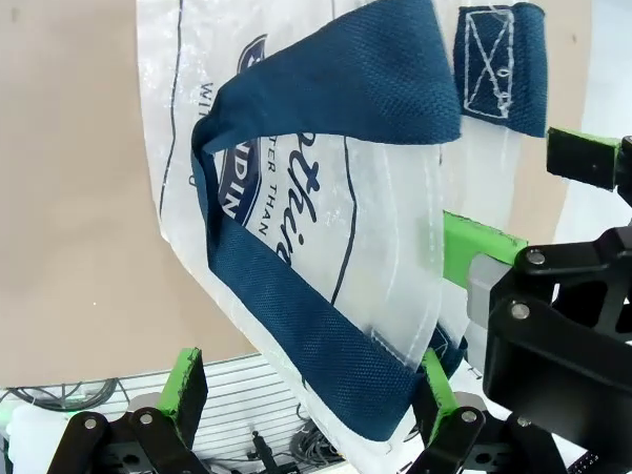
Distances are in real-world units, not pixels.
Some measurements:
the spot at pixel column 608, row 56 distance from the spot at pixel column 187, row 387: 31.7 inches
camera depth of the spot at pixel column 490, row 288: 3.4 inches
depth at the spot at pixel column 298, row 426: 31.7 inches
greater camera distance (the spot at pixel column 262, row 368, the spot at pixel column 17, row 169): the spot at pixel column 262, row 368
distance from camera to the spot at pixel column 187, row 387: 4.3 inches
nearest pick (the spot at pixel column 608, row 56, the spot at pixel column 232, row 429): the spot at pixel column 608, row 56
